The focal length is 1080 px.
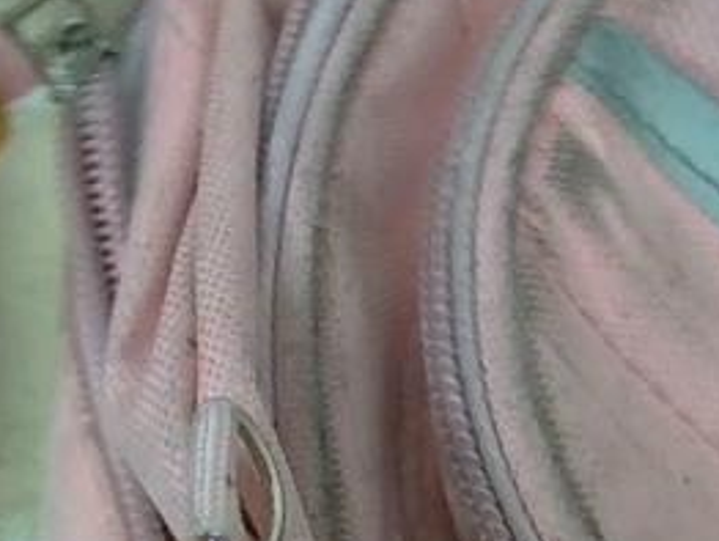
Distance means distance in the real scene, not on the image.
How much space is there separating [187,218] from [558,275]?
0.233ft

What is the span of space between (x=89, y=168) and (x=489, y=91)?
0.200ft

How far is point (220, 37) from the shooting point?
0.380 feet

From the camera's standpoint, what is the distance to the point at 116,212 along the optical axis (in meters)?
0.108

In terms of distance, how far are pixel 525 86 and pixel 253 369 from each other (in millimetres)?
77

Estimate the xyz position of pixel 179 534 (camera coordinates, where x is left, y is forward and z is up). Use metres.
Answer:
(0.015, 0.089, -0.022)

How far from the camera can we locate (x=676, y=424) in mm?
157

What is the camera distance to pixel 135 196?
10.7 centimetres

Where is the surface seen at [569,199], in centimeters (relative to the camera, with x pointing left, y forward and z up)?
(-3.1, 16.0, 1.0)

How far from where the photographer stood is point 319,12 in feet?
0.399

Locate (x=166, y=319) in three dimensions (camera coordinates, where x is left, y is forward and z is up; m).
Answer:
(0.018, 0.097, -0.005)

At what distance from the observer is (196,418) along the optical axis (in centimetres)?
9.0

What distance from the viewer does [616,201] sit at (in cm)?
16.2

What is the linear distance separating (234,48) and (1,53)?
0.094 feet

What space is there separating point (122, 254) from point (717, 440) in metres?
0.097

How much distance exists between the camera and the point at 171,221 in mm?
103

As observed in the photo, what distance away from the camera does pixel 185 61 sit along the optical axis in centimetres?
11.4

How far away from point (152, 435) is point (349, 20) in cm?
5.5
